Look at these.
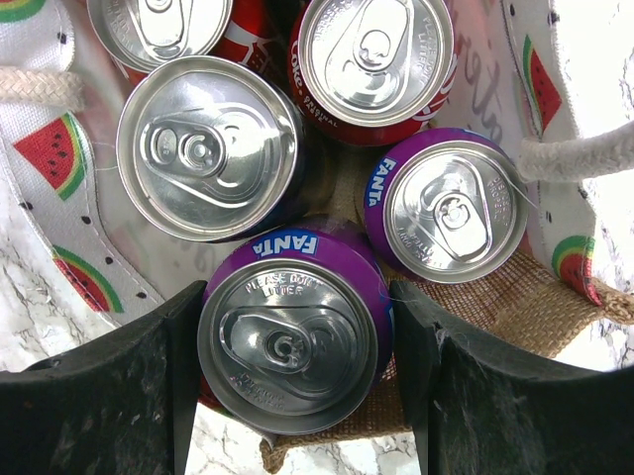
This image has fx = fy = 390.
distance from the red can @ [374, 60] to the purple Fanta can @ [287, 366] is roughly 0.11m
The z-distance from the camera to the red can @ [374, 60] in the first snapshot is 0.14m.
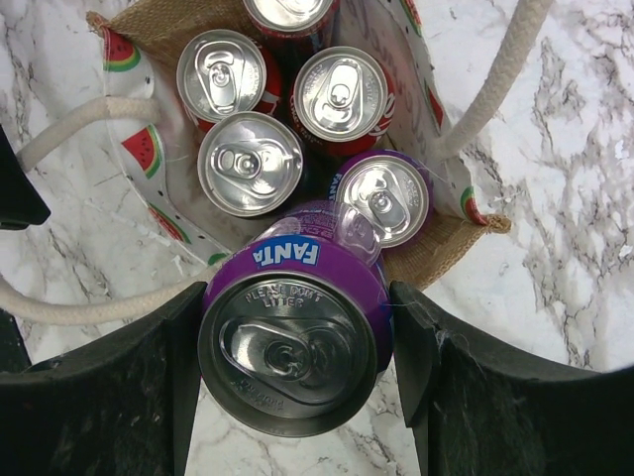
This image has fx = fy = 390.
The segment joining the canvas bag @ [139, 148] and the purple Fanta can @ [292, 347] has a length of 0.17m.
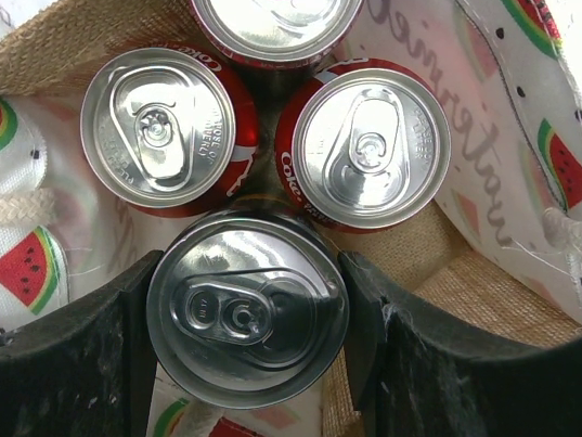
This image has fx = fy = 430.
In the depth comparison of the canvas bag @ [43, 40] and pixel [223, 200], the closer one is the canvas bag @ [43, 40].
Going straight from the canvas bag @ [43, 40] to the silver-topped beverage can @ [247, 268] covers 0.09m.
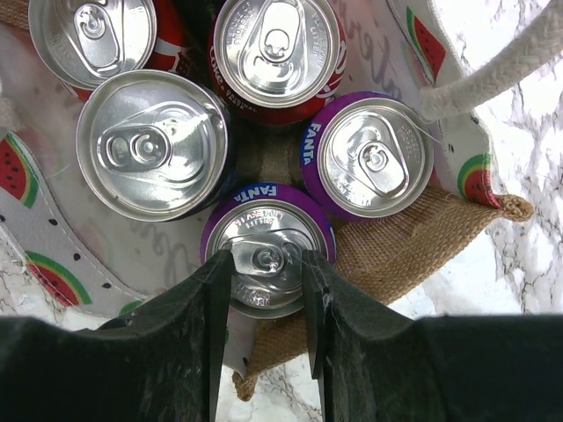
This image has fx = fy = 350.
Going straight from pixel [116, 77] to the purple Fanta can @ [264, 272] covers 0.09m.
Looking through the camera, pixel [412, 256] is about 0.14m away.
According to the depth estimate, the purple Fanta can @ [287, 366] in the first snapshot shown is 0.11m from the camera.
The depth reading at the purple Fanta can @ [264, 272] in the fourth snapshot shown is 0.15m.
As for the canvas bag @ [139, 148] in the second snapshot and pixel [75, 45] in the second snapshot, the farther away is pixel [75, 45] in the second snapshot.
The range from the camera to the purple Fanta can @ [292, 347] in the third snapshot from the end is 0.11m.
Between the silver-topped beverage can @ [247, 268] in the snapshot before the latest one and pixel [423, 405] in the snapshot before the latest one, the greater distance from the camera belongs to the silver-topped beverage can @ [247, 268] in the snapshot before the latest one.
